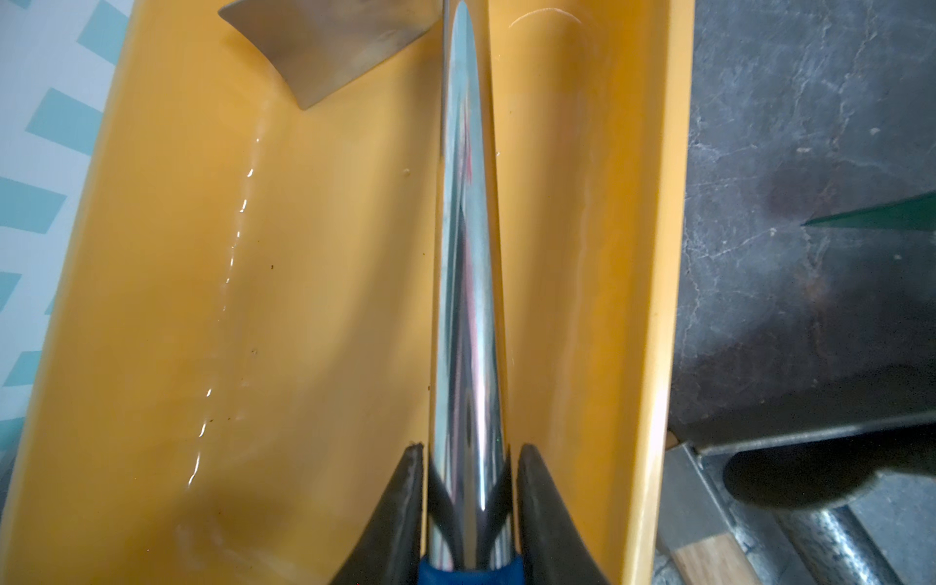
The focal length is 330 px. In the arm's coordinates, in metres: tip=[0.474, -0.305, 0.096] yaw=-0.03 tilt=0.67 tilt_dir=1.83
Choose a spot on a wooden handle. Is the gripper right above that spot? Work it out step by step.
Wooden handle: pixel (710, 561)
Where the gripper would land: (470, 470)
Offset right in the image ≈ 0.078 m
Offset up in the image ≈ -0.041 m
Image right, in the arm's axes = (cos(yaw), sin(yaw)) = (cos(-0.03), sin(-0.03)) = (1.000, -0.030)
Image up, in the arm's axes = (-sin(yaw), cos(yaw)) = (0.030, 1.000)
Move = offset right × image right + offset up × image up = 0.078 × (1.000, -0.030) + (-0.041) × (0.030, 1.000) = (0.077, -0.043) m
New position = tip + move = (0.474, -0.305) + (0.077, -0.043) = (0.551, -0.348) m
Length of the move = √(0.077² + (-0.043)²) = 0.088 m
Lined up (within 0.02 m)? 0.088 ≥ 0.02, so no
